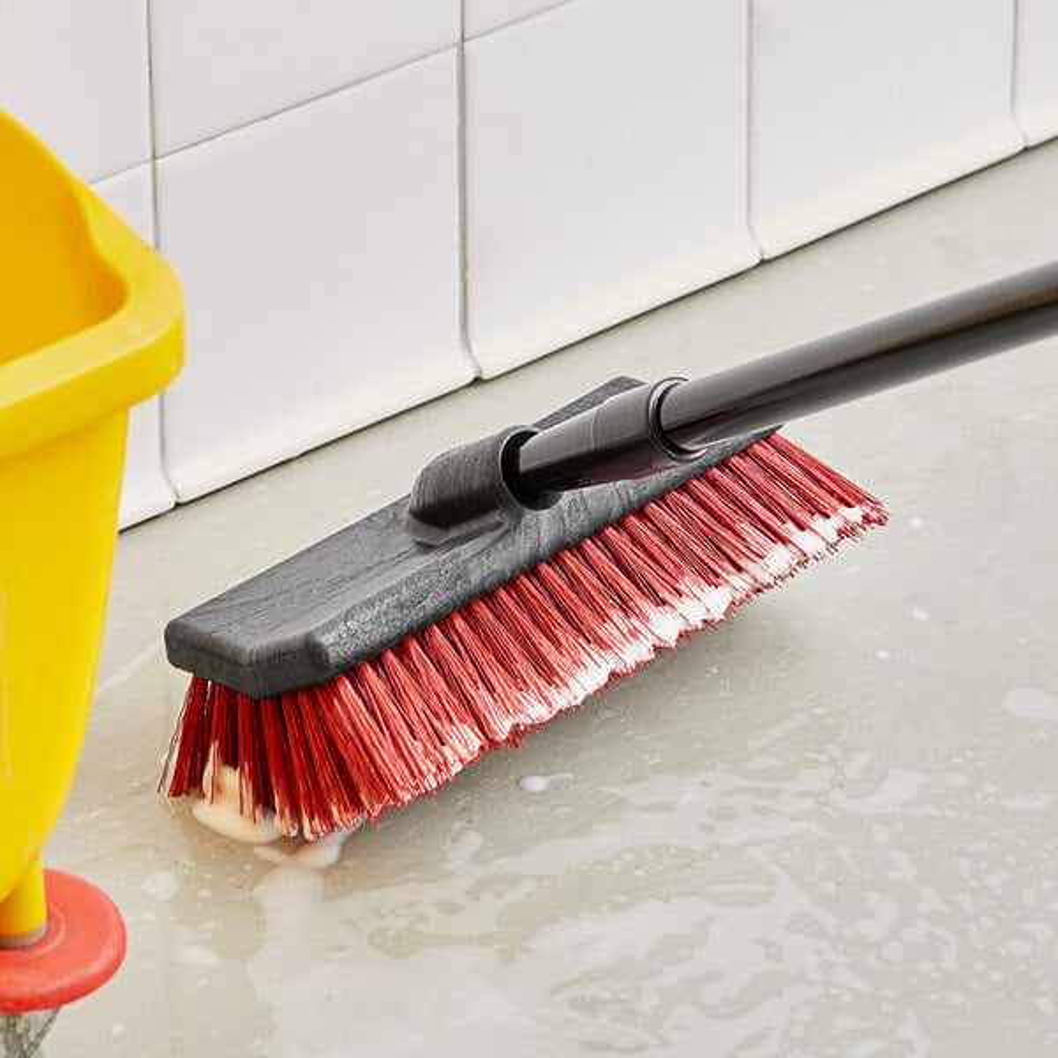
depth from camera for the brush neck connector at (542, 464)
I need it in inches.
The depth is 40.3 in.
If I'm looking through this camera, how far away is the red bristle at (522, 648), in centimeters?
That's 106.9 cm.
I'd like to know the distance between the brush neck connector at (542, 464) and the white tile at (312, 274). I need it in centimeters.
~26.0 cm
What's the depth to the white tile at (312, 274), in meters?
Somewhere near 1.251 m.
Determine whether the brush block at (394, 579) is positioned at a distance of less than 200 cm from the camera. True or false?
true
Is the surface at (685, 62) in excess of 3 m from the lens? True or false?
false
